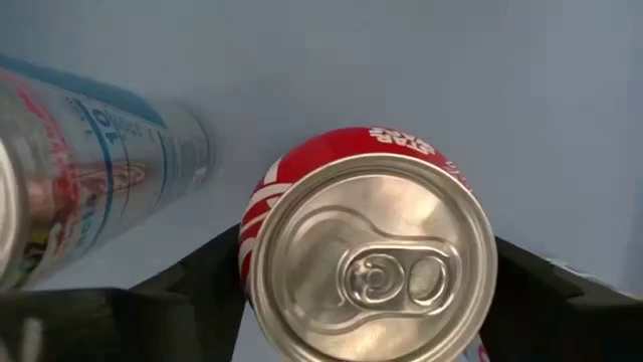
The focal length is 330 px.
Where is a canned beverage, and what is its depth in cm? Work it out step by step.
Position in the image: (369, 257)
Opposite edges: (240, 243), (493, 243)
Span in pixels = 493 - 240 = 253 px
True span ≈ 6.0 cm
Depth = focal length · true span / span in pixels = 330 · 6.0 / 253 = 7.8 cm
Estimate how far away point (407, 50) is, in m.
0.186
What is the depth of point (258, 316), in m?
0.075
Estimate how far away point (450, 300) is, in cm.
7.7
